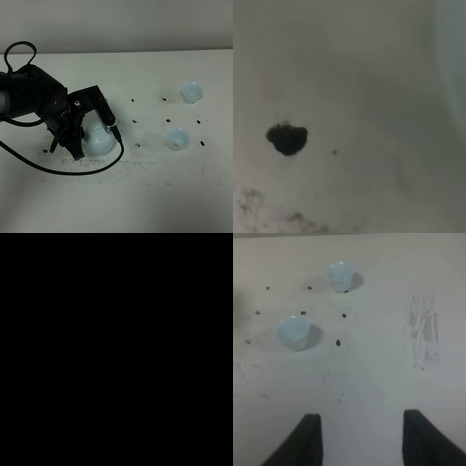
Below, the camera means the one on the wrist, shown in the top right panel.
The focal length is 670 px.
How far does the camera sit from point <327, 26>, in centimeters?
18.5 cm
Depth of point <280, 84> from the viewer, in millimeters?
194 mm
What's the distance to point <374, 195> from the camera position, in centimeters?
18.9 cm
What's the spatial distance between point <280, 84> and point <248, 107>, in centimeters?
1.2 cm
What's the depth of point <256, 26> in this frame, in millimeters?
193 mm
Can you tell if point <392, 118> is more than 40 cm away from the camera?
No
